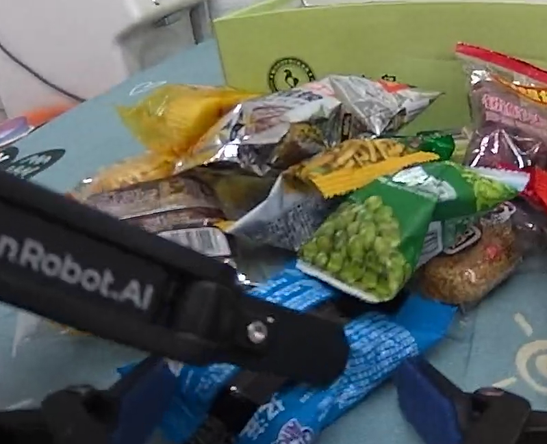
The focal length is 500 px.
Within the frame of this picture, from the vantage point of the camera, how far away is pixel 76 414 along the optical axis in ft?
0.27

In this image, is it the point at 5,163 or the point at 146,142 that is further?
the point at 5,163

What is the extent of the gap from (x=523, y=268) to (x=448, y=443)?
0.404 ft

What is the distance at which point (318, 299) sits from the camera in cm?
16.8

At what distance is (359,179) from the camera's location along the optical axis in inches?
7.47

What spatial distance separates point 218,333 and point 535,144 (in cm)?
17.4

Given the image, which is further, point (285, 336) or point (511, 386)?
point (511, 386)

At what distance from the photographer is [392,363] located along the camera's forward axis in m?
0.15

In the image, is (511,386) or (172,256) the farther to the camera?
(511,386)

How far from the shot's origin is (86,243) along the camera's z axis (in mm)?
74

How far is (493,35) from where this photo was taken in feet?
0.87

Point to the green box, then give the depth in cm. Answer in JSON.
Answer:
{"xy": [431, 55], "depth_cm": 28.9}

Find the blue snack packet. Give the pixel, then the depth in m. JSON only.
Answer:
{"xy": [370, 356], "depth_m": 0.151}

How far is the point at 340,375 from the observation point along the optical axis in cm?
14.3

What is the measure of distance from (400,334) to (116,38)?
761 millimetres

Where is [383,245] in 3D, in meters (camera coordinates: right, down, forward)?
(0.035, 0.007, 0.159)

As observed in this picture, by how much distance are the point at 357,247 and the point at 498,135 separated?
9.3cm

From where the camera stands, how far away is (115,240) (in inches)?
2.94

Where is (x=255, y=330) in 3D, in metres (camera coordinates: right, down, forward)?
(-0.004, 0.025, 0.114)
